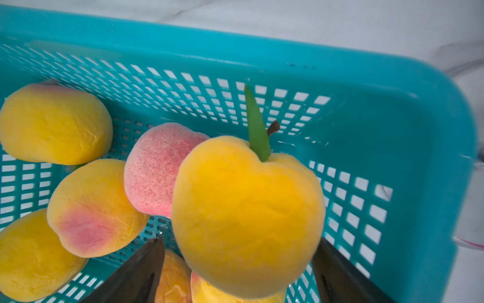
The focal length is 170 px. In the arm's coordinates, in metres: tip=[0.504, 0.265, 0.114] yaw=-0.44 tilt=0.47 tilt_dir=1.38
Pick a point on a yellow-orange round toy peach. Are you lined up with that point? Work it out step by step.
Yellow-orange round toy peach: pixel (246, 215)
Going straight down, the gripper lands at: (237, 248)
Offset right in the picture ≈ 0.006 m
Offset up in the picture ≈ 0.027 m
Picture right, in the arm's axes = (cos(yaw), sin(yaw)) = (cos(-0.44), sin(-0.44)) = (0.905, -0.426)
Picture up, in the arm's axes = (-sin(yaw), cos(yaw)) = (0.426, 0.905)
Move = offset right * picture right + offset up * picture up = 0.006 * (0.905, -0.426) + 0.027 * (0.426, 0.905) = (0.017, 0.022) m
Goal = tip + move = (0.504, 0.265) + (0.017, 0.022) = (0.521, 0.287) m
Length of the move = sqrt(0.017^2 + 0.022^2) = 0.028 m
Lined up (within 0.02 m)? 0.028 >= 0.02, so no
